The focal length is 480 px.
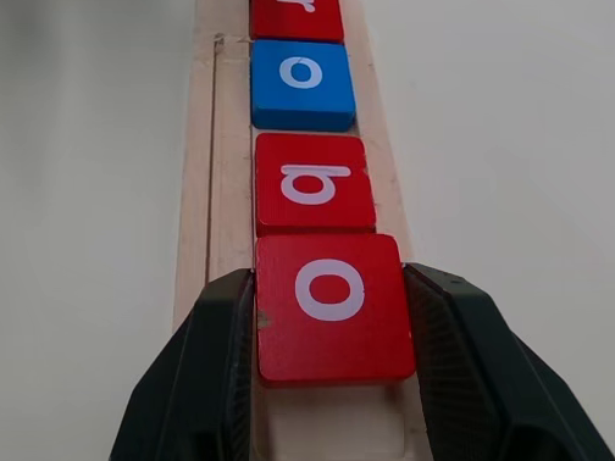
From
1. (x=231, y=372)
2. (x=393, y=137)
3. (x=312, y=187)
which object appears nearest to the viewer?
(x=231, y=372)

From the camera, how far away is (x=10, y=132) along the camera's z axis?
141mm

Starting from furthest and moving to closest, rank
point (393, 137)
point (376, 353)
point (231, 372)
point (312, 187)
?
point (393, 137)
point (312, 187)
point (376, 353)
point (231, 372)

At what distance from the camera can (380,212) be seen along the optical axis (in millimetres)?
138

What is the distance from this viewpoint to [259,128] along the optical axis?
147 millimetres

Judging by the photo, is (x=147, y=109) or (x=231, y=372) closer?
(x=231, y=372)

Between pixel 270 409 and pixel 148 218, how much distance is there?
62mm

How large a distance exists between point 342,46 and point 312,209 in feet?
0.22

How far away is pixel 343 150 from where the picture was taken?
0.14 metres

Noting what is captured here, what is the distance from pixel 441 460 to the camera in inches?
3.15

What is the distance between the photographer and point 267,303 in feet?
0.31

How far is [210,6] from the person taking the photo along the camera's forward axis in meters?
0.17

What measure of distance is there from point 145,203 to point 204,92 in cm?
4.3

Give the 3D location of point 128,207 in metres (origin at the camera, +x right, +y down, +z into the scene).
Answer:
(-0.050, -0.006, 0.133)

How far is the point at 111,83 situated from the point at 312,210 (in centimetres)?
8.5

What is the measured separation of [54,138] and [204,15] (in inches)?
2.77

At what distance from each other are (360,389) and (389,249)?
0.109ft

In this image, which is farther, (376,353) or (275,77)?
(275,77)

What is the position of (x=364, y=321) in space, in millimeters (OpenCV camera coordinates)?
(11, 18, 96)

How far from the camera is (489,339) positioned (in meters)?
0.07

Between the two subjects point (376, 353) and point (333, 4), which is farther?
point (333, 4)

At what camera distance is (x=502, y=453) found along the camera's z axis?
63 mm

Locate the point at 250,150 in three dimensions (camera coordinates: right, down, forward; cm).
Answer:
(-1.7, -2.4, 14.2)
